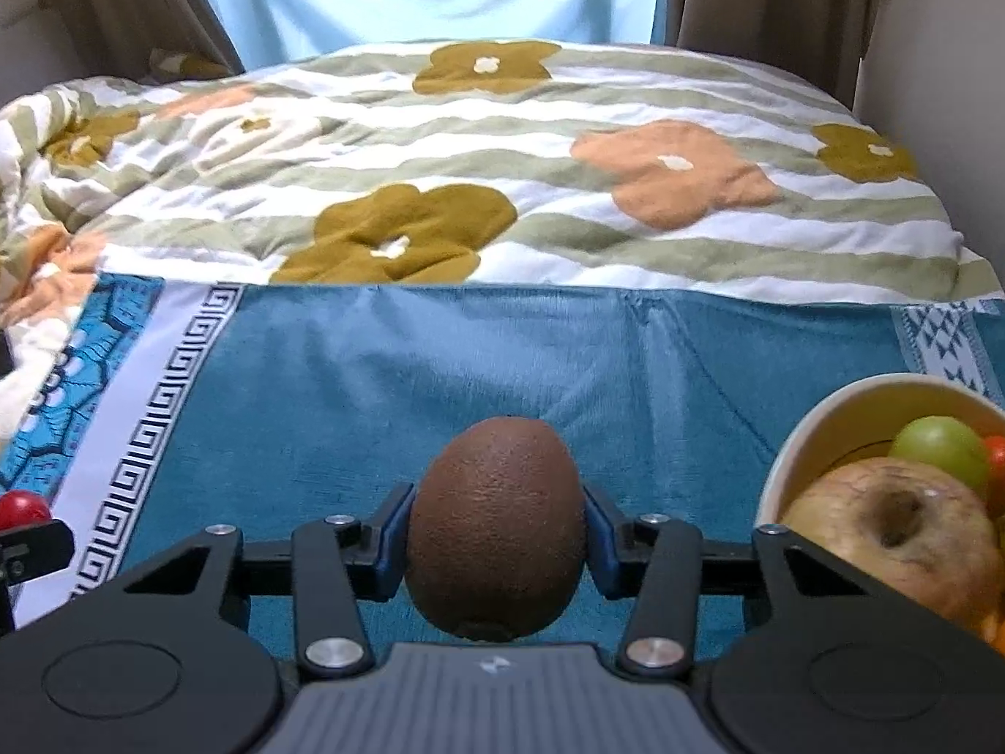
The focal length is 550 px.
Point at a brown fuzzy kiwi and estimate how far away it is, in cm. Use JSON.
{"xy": [495, 524], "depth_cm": 10.7}
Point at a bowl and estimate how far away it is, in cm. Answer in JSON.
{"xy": [853, 425], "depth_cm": 19.0}
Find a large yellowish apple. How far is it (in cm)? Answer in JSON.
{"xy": [902, 521], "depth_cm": 10.9}
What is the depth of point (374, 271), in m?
0.59
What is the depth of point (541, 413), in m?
0.23
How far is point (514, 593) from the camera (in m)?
0.10
